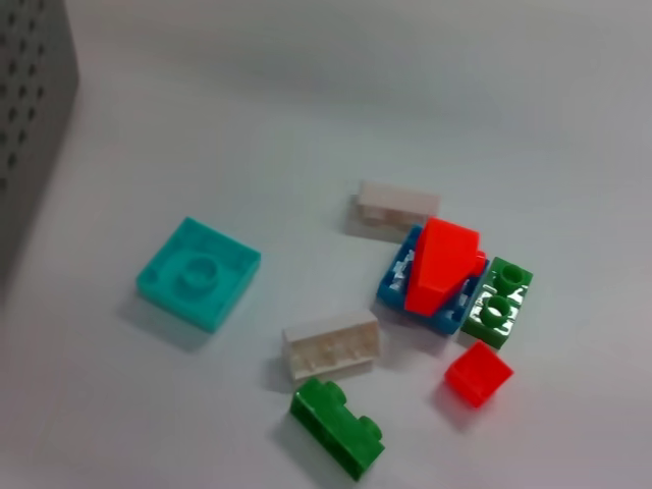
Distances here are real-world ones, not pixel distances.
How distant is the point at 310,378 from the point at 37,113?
5.16 inches

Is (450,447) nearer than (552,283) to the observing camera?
Yes

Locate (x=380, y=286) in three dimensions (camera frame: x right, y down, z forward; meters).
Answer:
(0.022, 0.014, 0.223)

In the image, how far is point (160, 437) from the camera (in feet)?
0.647

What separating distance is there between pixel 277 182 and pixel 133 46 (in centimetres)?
10.1

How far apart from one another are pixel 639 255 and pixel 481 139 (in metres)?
0.081

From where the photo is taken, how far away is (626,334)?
23.4 cm

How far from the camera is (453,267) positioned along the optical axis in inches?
8.30

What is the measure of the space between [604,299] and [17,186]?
8.52 inches

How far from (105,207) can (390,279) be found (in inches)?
4.43

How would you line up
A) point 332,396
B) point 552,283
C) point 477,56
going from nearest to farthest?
1. point 332,396
2. point 552,283
3. point 477,56

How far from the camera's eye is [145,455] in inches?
7.63

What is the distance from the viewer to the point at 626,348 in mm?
231

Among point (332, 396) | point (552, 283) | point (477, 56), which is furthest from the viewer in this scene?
point (477, 56)

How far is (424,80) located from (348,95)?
0.039 metres

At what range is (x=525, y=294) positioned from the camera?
0.239 m

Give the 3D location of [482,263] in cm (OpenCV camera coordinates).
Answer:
(5.7, 0.5, 21.9)

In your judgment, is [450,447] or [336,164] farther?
[336,164]

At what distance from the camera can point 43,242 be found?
22.9 centimetres

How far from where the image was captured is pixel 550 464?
0.206m

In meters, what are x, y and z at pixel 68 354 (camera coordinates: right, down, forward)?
(-0.083, 0.035, 0.208)

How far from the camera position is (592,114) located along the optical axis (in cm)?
29.6

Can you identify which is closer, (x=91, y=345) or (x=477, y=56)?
(x=91, y=345)
